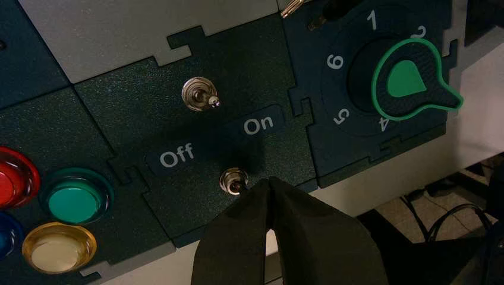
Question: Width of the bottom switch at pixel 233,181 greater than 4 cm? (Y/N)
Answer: N

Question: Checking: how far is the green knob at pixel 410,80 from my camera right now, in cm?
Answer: That's 13.0 cm.

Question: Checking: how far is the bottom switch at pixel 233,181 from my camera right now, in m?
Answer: Its depth is about 0.146 m.

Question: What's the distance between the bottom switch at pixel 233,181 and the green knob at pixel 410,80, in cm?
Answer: I get 10.7 cm.

